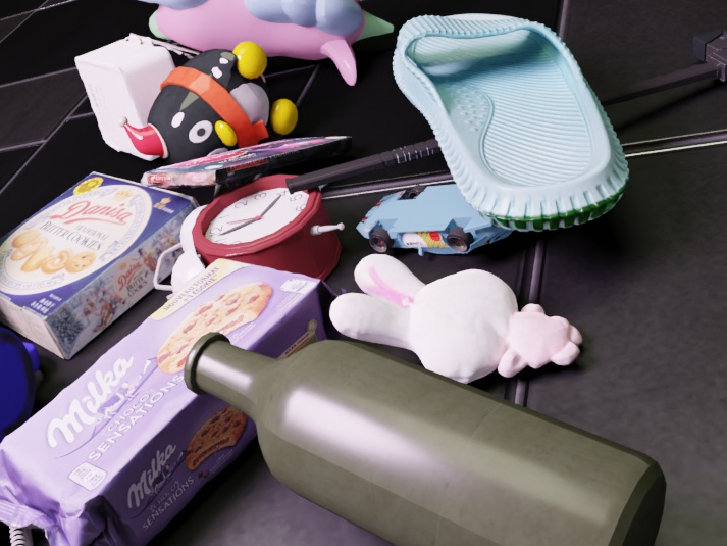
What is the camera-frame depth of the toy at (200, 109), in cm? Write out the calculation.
Edge pixels: (128, 137), (290, 100)
Actual size across the view ≈ 13.8 cm
Size in the image = √((290 - 128)² + (137 - 100)²) = 166 px
Focal length ≈ 940 px
Distance = focal length × actual size / size in the image = 940 × 13.8 / 166 = 78.1 cm
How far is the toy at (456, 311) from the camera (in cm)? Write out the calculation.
Edge pixels: (354, 270), (575, 360)
Actual size across the view ≈ 12.5 cm
Size in the image = √((575 - 354)² + (360 - 270)²) = 239 px
Distance = focal length × actual size / size in the image = 940 × 12.5 / 239 = 49.2 cm
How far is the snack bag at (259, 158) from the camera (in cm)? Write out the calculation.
Edge pixels: (146, 185), (351, 141)
Actual size across the view ≈ 15.6 cm
Size in the image = √((351 - 146)² + (185 - 141)²) = 210 px
Distance = focal length × actual size / size in the image = 940 × 15.6 / 210 = 69.8 cm
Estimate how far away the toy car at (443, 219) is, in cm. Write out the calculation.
Edge pixels: (360, 234), (510, 230)
Actual size across the view ≈ 9.3 cm
Size in the image = √((510 - 360)² + (234 - 230)²) = 150 px
Distance = focal length × actual size / size in the image = 940 × 9.3 / 150 = 58.3 cm
